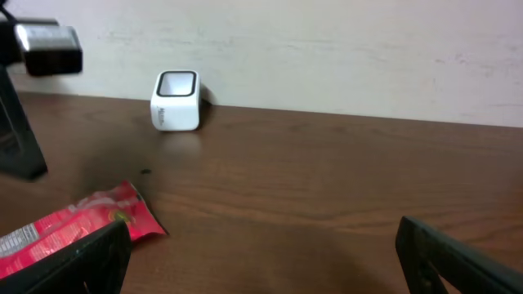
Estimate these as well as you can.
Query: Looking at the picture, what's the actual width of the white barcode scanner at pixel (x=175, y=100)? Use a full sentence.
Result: The span of the white barcode scanner at pixel (x=175, y=100) from edge to edge is 0.088 meters.
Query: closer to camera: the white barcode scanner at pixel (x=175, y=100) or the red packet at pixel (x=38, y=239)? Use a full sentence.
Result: For the white barcode scanner at pixel (x=175, y=100) versus the red packet at pixel (x=38, y=239), closer to the camera is the red packet.
